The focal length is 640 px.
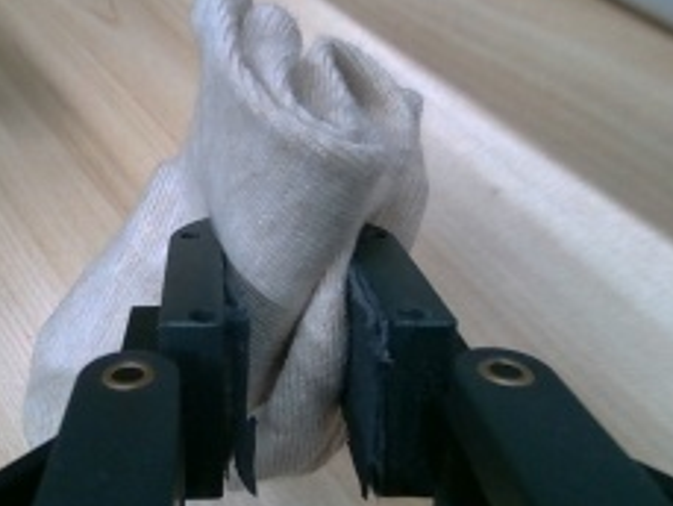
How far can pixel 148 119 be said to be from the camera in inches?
7.68

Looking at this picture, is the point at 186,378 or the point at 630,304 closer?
the point at 186,378

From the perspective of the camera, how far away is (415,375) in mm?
73

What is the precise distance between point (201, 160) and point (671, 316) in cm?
11.6

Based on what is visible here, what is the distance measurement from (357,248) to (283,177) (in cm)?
1.6

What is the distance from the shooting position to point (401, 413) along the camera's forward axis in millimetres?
74

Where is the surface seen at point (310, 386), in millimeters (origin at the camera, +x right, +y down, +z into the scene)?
(-4, 18, 87)

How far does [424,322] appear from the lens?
0.238 feet

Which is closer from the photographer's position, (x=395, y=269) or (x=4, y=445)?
(x=395, y=269)

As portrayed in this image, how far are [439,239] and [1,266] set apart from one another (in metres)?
0.13

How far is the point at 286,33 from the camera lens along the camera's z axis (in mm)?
86

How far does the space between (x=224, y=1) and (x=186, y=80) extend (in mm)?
119

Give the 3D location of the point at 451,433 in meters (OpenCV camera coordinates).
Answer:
(0.012, 0.019, 0.073)

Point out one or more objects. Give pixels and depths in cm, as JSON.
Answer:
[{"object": "beige sock", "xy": [292, 213], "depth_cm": 8.1}]

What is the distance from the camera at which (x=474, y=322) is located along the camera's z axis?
0.526 ft

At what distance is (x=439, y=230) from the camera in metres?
0.17

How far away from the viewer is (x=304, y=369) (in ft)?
0.28

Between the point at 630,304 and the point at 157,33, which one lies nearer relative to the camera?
the point at 630,304
